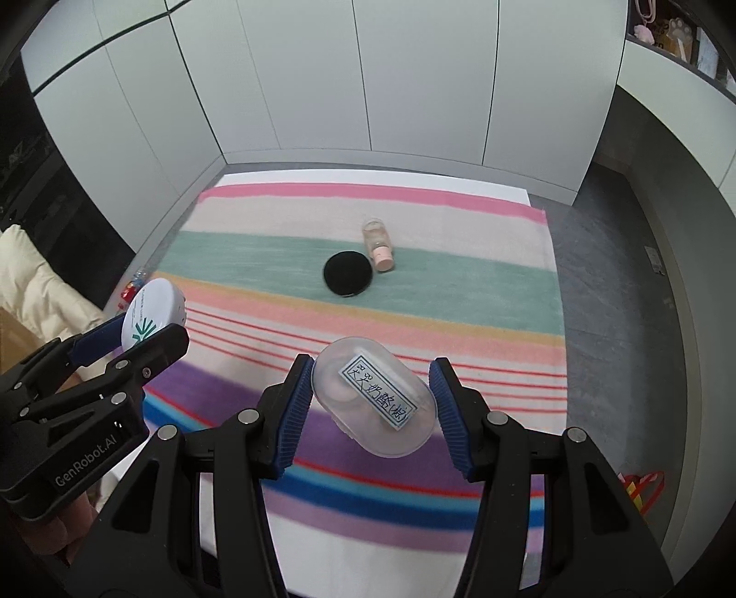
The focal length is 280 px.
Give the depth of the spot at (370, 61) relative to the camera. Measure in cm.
76.3 centimeters.

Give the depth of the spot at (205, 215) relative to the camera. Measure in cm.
40.7 centimeters.

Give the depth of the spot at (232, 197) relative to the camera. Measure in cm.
42.4 centimeters.

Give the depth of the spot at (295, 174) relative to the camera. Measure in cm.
43.4 centimeters.

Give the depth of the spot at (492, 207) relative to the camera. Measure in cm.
35.0 centimeters.

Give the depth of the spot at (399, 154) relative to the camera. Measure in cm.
109.2 centimeters.

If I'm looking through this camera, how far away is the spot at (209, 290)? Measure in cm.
32.1 centimeters.

